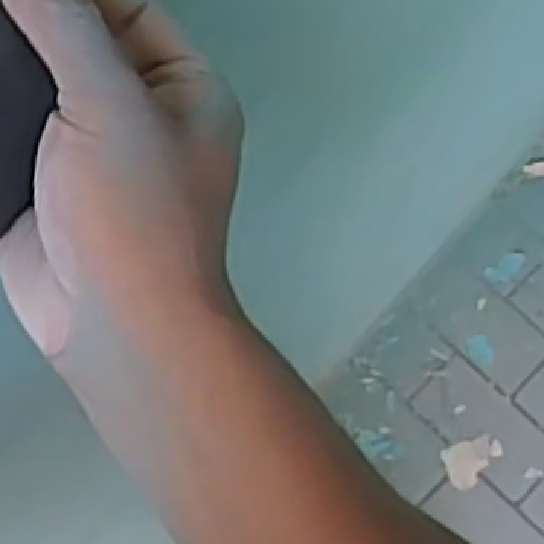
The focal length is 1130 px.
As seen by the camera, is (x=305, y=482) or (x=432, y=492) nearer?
(x=305, y=482)

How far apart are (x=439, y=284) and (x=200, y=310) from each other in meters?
1.229

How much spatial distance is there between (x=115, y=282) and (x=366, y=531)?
0.385ft

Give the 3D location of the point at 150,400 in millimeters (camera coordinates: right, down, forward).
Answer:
(-38, 40, 358)

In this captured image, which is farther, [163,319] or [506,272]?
[506,272]

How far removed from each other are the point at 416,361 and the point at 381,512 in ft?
3.835

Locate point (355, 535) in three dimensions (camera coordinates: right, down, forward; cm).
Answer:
(2.8, 8.7, 36.8)

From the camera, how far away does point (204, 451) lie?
1.187 feet

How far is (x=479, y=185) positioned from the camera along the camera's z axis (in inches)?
57.42

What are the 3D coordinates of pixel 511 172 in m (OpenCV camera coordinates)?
(0.332, -0.137, 1.569)

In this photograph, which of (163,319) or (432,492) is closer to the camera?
(163,319)

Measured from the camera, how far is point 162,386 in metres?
0.354

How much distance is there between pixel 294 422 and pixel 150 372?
0.051 meters

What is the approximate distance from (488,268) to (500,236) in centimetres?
4.8

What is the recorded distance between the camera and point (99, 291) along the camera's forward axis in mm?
344

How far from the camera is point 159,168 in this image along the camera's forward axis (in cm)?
33.9

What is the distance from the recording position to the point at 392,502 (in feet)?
1.258

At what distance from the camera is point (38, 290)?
35.7cm

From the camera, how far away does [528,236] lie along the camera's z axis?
158.5 cm

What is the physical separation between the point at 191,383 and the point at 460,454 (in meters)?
1.204

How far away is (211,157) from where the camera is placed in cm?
36.3
